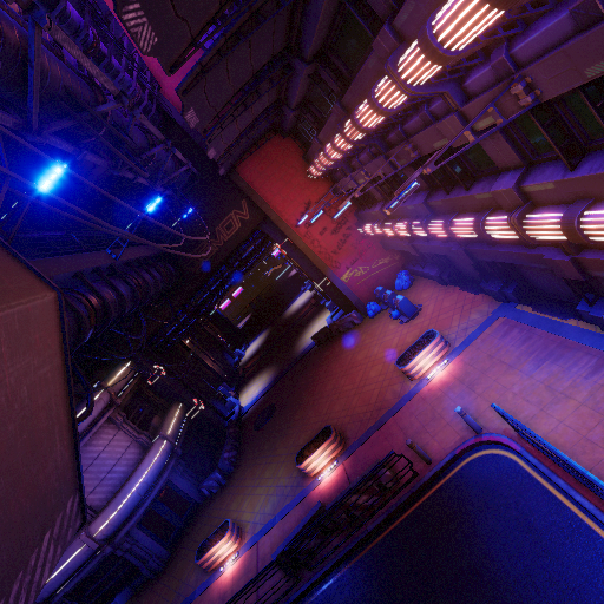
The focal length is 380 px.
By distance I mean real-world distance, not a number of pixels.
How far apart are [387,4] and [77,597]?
96.7 feet

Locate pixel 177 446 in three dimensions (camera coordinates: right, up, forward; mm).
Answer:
(-7653, -8862, 22704)

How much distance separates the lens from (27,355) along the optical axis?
586 centimetres

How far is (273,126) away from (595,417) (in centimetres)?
2000

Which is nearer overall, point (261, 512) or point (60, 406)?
point (60, 406)

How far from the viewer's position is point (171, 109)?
21.5m

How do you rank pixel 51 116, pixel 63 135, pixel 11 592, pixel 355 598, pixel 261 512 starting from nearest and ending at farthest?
pixel 11 592
pixel 51 116
pixel 63 135
pixel 355 598
pixel 261 512

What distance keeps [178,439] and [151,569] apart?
6890mm

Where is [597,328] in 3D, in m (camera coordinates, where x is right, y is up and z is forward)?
(8.69, -0.80, 11.55)

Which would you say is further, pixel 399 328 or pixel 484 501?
pixel 399 328

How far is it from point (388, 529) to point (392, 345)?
957 cm

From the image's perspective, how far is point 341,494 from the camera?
1281 cm

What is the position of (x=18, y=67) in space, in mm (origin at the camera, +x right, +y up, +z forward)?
(-5203, 4280, 6710)

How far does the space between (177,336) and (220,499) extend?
12.8m

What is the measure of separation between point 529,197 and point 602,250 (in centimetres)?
209

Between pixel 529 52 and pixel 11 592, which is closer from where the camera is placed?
pixel 11 592

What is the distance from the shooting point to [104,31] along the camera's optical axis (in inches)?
543

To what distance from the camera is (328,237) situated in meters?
24.1

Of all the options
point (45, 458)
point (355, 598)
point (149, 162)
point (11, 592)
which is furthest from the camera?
point (149, 162)

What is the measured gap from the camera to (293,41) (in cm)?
1183

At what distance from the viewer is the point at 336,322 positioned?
85.4 feet

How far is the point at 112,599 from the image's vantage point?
20479 mm

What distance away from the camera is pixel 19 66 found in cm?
672
